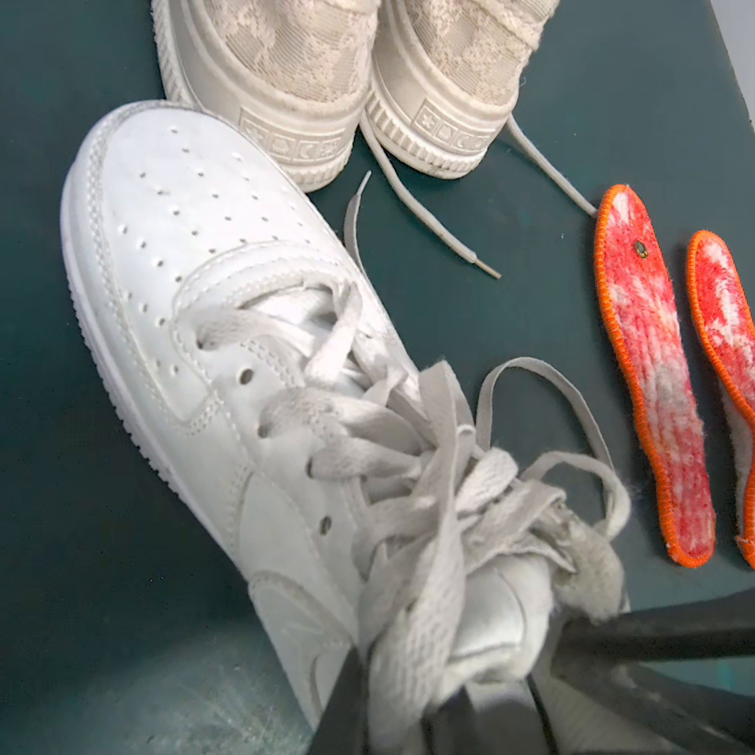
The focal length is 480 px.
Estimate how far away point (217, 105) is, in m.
0.174
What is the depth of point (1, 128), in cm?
15.8
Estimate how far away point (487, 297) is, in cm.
25.2
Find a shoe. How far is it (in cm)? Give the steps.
Pixel: (266, 63)
Opposite edges: (166, 95), (366, 95)
Apparent size = 366 − 166 = 200 px
Physical size ≈ 7.6 cm
Distance from the camera = focal length × physical size ÷ apparent size = 480 × 7.6 ÷ 200 = 18.2 cm
